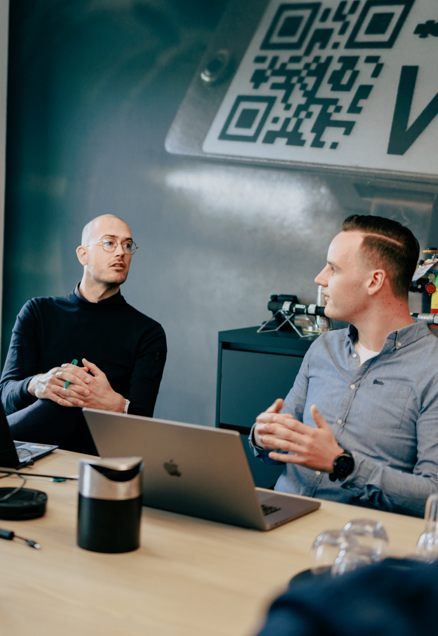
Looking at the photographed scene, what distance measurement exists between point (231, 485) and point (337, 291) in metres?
0.94

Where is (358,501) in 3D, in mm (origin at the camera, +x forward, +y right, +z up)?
(1754, 368, -484)

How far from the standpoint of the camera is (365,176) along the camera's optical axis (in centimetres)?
315

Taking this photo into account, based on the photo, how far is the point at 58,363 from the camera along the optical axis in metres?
2.48

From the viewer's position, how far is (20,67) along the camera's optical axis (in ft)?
13.8

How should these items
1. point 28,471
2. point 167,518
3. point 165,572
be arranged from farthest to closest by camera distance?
1. point 28,471
2. point 167,518
3. point 165,572

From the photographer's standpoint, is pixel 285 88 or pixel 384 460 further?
pixel 285 88

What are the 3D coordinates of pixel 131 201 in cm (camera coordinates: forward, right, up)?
(388, -51, 68)

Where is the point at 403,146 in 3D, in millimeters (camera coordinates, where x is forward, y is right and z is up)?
(3045, 853, 788)

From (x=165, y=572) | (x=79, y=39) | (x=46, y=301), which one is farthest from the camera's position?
(x=79, y=39)

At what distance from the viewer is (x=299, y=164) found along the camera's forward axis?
334cm

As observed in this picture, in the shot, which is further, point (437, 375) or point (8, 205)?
point (8, 205)

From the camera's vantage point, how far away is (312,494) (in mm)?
1837

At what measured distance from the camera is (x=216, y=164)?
360 cm

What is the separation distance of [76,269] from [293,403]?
7.61 ft

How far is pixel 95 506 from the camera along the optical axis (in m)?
1.17

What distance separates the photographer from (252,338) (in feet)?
9.50

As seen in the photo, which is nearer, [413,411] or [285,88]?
[413,411]

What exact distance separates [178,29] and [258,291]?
1535 millimetres

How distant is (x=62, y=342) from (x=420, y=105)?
1.90 meters

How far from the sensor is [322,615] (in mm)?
302

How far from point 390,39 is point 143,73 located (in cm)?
144

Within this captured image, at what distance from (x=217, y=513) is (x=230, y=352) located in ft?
5.34
